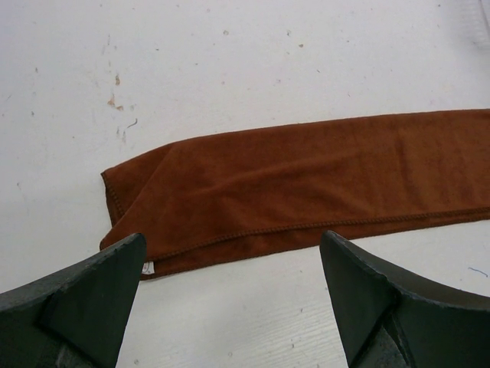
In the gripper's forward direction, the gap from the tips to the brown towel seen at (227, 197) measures 13.7 centimeters.
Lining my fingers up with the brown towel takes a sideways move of 1.7 centimeters left.
